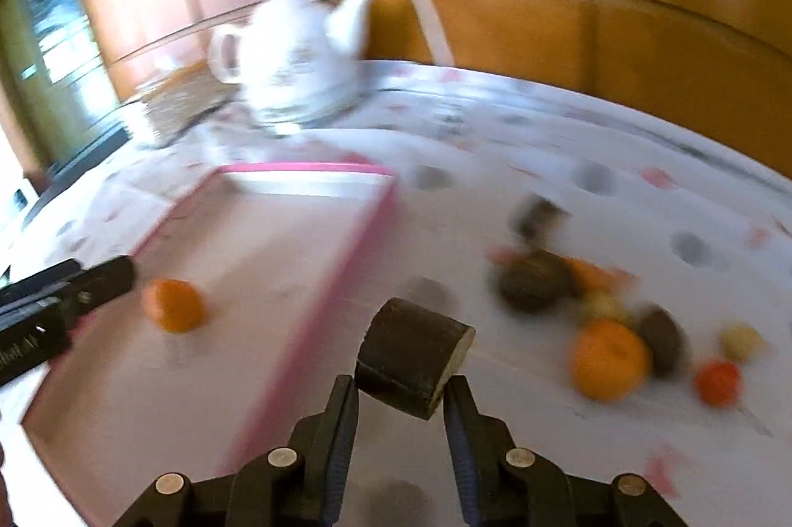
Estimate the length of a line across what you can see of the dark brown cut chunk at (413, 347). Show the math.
True span ≈ 3.4 cm
Edges: (388, 404), (431, 310)
Span in the image = √((431 − 388)² + (404 − 310)²) = 103 px
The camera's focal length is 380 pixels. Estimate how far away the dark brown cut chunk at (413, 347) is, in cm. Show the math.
Distance from the camera = focal length × true span ÷ span in the image = 380 × 3.4 ÷ 103 = 12.5 cm
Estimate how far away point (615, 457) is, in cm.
15.0
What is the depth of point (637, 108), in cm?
34.0
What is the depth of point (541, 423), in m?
0.167
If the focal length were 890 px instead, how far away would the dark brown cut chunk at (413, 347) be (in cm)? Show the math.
Distance from the camera = focal length × true span ÷ span in the image = 890 × 3.4 ÷ 103 = 29.4 cm
